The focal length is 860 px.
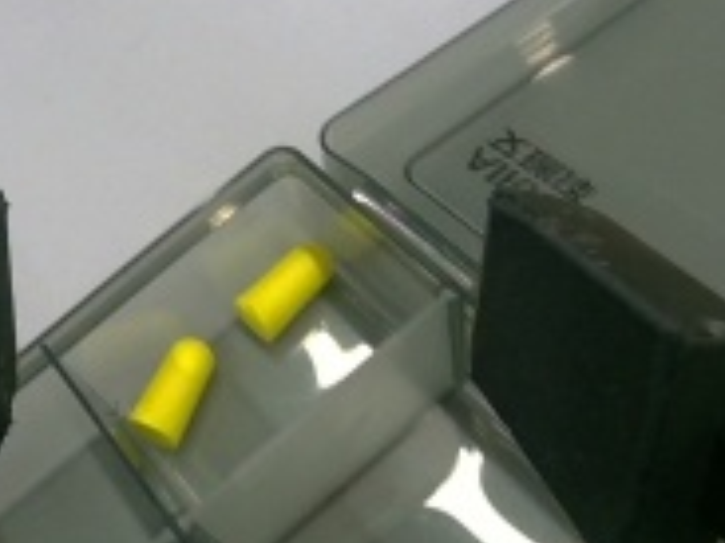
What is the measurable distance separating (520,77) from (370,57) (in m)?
0.046

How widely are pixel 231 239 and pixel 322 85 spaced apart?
0.237 feet

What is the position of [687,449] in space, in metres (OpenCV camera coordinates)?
(0.027, 0.015, 0.082)

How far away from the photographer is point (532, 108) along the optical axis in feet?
0.697

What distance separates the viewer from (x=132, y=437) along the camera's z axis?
0.184m

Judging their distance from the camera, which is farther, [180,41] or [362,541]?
[180,41]

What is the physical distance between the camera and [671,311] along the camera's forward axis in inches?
3.23

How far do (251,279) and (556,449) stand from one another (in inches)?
4.62

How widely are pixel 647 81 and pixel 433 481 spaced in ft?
0.362

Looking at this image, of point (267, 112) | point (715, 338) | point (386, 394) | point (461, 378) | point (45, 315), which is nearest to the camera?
point (715, 338)

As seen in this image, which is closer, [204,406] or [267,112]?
[204,406]

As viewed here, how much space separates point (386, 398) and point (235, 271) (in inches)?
1.90

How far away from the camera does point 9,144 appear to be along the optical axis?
0.244m

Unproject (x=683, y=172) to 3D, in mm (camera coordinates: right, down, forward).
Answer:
(70, -22, 213)

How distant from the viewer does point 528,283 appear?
0.327ft

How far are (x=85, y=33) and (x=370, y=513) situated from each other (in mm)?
175

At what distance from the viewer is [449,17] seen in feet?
0.809

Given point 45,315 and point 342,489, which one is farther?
point 45,315

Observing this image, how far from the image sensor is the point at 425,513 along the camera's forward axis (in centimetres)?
18.1

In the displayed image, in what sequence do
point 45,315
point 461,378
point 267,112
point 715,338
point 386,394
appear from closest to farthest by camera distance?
point 715,338, point 386,394, point 461,378, point 45,315, point 267,112

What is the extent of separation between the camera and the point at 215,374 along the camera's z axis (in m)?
0.200

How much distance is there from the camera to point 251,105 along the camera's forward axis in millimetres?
240

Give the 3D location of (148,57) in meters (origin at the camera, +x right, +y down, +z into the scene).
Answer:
(-0.065, -0.065, 0.254)
